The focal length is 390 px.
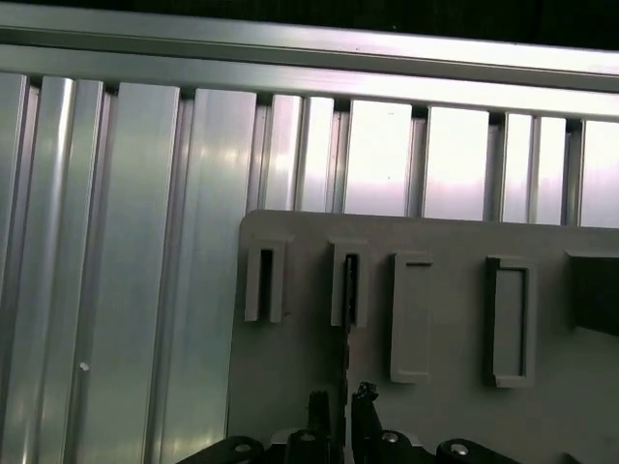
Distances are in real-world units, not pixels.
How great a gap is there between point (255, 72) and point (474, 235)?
5.32 inches

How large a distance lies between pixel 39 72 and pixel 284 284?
0.165 metres

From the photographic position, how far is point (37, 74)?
0.193 metres

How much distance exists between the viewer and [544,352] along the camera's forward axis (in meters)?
0.184

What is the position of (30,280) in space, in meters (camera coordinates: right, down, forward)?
(-0.139, 0.022, 0.189)

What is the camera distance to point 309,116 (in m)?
0.193

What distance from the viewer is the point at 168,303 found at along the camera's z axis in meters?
0.189

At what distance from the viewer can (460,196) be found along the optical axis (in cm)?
19.2

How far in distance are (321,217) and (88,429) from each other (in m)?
0.157

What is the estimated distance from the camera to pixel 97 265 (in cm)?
19.0

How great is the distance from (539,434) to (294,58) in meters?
0.221

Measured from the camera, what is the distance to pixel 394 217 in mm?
186

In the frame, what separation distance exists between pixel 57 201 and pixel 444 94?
0.203 meters

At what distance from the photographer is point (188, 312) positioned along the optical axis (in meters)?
0.189

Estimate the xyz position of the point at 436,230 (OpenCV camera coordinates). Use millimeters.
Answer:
(62, -3, 185)

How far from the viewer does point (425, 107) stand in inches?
7.67

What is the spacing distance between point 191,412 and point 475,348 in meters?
0.142

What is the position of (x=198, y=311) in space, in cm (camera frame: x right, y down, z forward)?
(-5.4, 3.7, 18.9)
